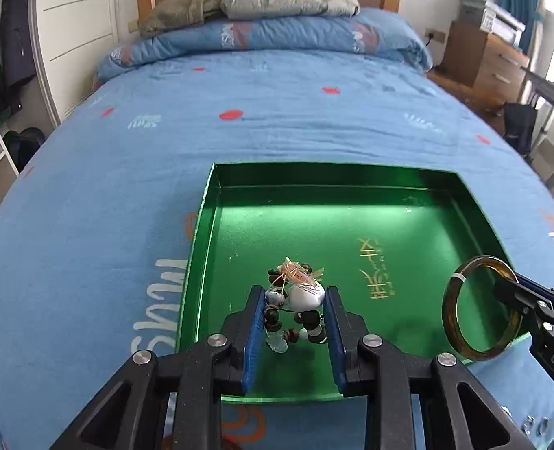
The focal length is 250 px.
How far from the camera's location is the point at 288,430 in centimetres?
12.8

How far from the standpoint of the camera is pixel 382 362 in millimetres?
66

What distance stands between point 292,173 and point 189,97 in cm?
37.9

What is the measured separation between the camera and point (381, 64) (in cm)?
79.7

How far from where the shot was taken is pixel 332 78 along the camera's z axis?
577 mm

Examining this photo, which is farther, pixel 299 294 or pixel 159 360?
pixel 299 294

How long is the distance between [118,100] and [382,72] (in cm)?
84.6

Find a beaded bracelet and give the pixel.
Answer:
(303, 296)

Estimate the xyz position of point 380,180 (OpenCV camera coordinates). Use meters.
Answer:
(0.119, -0.053, 0.270)

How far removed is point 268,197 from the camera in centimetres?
26.7

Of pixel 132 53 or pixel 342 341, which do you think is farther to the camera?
pixel 132 53

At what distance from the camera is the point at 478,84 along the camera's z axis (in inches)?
38.08

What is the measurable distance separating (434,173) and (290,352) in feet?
0.850

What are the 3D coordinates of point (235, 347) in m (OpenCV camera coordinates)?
(-0.014, 0.039, 0.073)

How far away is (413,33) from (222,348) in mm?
1376

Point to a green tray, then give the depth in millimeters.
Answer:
(203, 242), 212 millimeters

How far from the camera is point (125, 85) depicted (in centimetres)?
65.1

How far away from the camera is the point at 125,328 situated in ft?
0.566

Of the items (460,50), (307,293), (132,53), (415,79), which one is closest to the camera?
(307,293)
